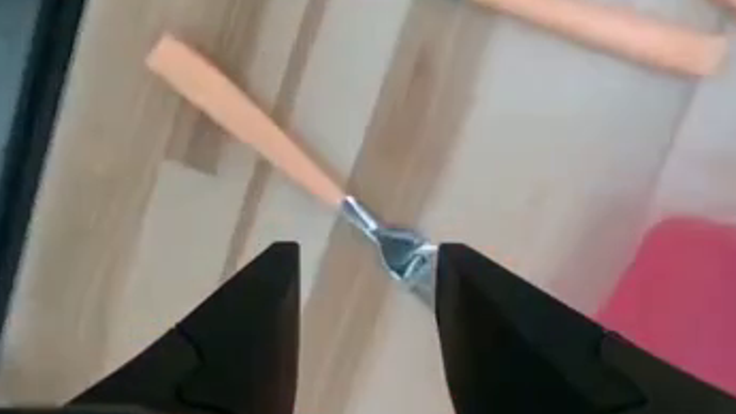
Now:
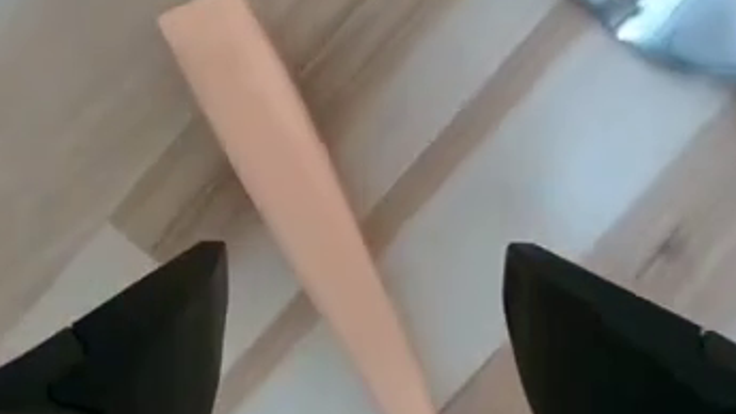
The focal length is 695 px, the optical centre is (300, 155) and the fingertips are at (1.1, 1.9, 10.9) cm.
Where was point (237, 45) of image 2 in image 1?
[179, 59]
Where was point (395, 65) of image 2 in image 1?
[256, 34]
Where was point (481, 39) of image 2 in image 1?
[289, 6]
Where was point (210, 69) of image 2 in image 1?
[173, 73]
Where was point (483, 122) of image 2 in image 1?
[307, 43]
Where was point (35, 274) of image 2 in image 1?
[141, 195]
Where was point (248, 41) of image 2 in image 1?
[183, 55]
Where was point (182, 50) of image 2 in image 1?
[161, 72]
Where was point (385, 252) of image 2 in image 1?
[289, 121]
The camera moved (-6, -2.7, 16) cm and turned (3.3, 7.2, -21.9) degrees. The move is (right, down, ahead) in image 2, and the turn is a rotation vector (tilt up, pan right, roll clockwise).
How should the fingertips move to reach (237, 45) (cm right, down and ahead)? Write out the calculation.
Same point in image 1: (179, 59)
Lens distortion: small
With the camera's turn undone = (179, 59) rotated by (-3.3, -7.2, 21.9) degrees = (128, 41)
Parallax in x = 128 - 237 = -109 px
Pixels from centre = 128 - 300 = -172 px
Depth = (focal length * move right - pixels from centre * move ahead) / parallax = (695 * (-6) - (-172) * 16) / (-109) = (-4170 - (-2752)) / (-109) = -1418 / (-109) = 13.0 cm
Right of the camera = (x - centre x) * depth / focal length = (237 - 300) * 13.0 / 695 = -1.2 cm
Down from the camera = (y - centre y) * depth / focal length = (45 - 155) * 13.0 / 695 = -2.1 cm
From the fingertips = (right, down, depth) - fingertips = (-1.2, -2.1, 13.0) - (1.1, 1.9, 10.9) = (-2.3, -4.0, 2.1) cm
Between the fingers? no
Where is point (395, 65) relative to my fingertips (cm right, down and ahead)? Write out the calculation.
Same point in image 1: (256, 34)
Lens distortion: small
With the camera's turn undone = (256, 34) rotated by (-3.3, -7.2, 21.9) degrees = (211, 49)
Parallax in x = 211 - 395 = -184 px
Pixels from centre = 211 - 300 = -89 px
Depth = (focal length * move right - pixels from centre * move ahead) / parallax = (695 * (-6) - (-89) * 16) / (-184) = (-4170 - (-1424)) / (-184) = -2746 / (-184) = 14.9 cm
Right of the camera = (x - centre x) * depth / focal length = (395 - 300) * 14.9 / 695 = 2.0 cm
Down from the camera = (y - centre y) * depth / focal length = (65 - 155) * 14.9 / 695 = -1.9 cm
From the fingertips = (right, down, depth) - fingertips = (2.0, -1.9, 14.9) - (1.1, 1.9, 10.9) = (0.9, -3.8, 4.0) cm
Between the fingers? no
